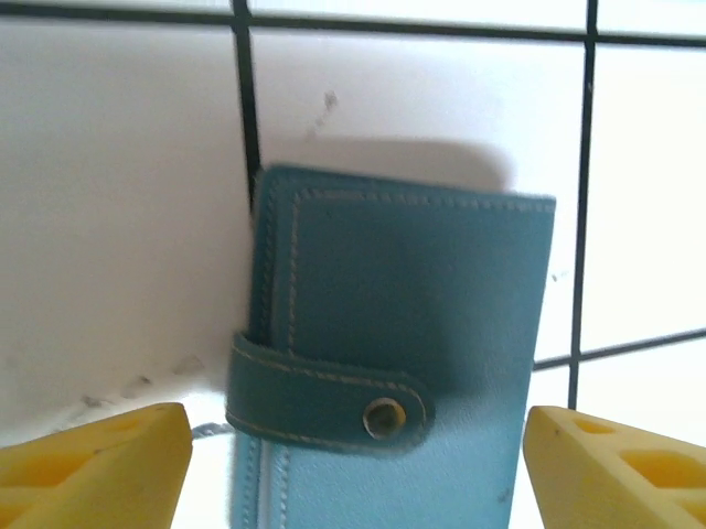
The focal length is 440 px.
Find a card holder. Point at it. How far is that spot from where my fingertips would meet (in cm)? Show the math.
Where the fingertips would meet: pixel (357, 425), depth ≈ 9.4 cm
Card holder: pixel (403, 298), depth ≈ 10.2 cm
Ahead = object depth - fingertip depth = 10.2 - 9.4 = 0.8 cm
Right of the fingertips ≈ 1.1 cm
Down from the fingertips ≈ -2.7 cm
Distance = √(ahead² + right² + down²) = √(0.8² + 1.1² + (-2.7)²) = 3.0 cm
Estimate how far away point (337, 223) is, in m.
0.097
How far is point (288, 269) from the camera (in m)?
0.097
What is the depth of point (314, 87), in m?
0.107
